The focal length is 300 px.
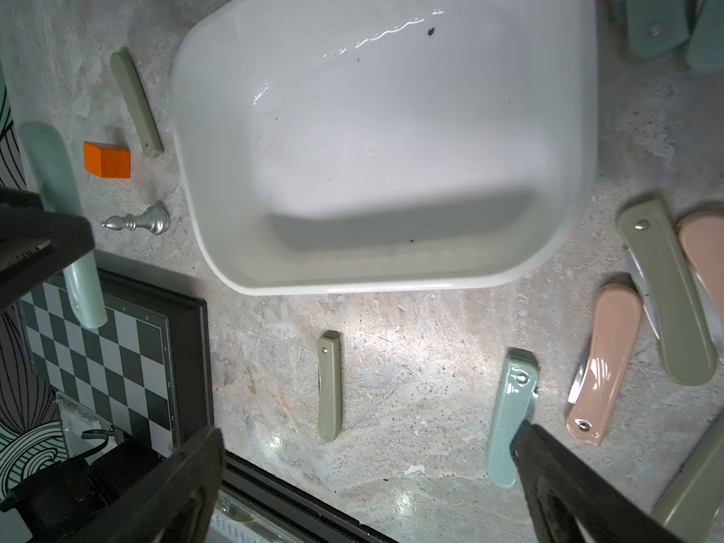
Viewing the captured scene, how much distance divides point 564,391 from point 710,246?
0.11 metres

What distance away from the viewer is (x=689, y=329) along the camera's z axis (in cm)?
16.8

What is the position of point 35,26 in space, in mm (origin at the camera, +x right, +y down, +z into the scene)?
(-358, -250, 332)

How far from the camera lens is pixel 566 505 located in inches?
2.94

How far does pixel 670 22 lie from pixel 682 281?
0.395ft

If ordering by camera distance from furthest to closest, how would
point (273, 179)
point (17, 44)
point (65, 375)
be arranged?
point (65, 375) > point (17, 44) > point (273, 179)

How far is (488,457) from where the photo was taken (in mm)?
238

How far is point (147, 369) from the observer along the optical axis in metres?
0.34

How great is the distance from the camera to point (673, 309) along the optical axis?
0.17 metres

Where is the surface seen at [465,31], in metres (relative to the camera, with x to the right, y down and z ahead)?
(0.060, -0.131, 0.178)

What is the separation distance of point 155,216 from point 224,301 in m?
0.11

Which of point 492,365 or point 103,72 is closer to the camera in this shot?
point 492,365

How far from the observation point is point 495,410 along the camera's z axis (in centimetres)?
22.6

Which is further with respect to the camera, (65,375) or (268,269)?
(65,375)

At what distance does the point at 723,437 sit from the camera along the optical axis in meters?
0.17

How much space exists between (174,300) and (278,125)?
0.734ft

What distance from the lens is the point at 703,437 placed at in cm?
18.0

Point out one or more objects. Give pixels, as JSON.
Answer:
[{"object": "teal folded fruit knife", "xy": [59, 188]}]
